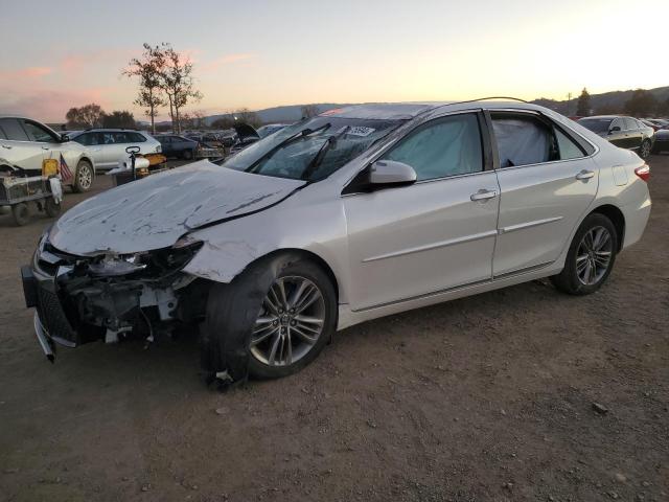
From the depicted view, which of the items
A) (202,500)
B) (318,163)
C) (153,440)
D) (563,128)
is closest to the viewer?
(202,500)

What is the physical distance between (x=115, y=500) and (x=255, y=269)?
132 cm

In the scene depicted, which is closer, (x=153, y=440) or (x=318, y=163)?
(x=153, y=440)

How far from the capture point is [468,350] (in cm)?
380

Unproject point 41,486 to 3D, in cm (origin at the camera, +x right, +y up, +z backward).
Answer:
(-132, -106, -246)

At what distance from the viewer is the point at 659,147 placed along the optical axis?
877 inches

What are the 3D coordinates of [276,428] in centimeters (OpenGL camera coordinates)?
(-31, -94, -288)

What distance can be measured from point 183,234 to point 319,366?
48.4 inches

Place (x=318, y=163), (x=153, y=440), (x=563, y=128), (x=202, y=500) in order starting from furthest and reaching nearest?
(x=563, y=128) → (x=318, y=163) → (x=153, y=440) → (x=202, y=500)

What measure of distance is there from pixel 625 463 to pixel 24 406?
3.20 m

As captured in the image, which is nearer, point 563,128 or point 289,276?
point 289,276

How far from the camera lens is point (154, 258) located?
10.3 ft

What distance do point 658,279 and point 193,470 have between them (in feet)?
15.4

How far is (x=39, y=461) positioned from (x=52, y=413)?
0.45 m

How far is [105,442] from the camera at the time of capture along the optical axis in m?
2.78

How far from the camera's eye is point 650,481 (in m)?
2.46

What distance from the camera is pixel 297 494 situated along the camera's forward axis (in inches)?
94.7

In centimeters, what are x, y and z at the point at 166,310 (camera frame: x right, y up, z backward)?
(-96, -34, -313)

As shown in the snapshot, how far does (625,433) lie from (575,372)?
671 millimetres

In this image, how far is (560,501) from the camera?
7.71 feet

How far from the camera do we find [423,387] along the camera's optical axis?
3.30m

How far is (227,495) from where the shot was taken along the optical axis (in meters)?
2.39

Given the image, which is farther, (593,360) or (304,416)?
(593,360)
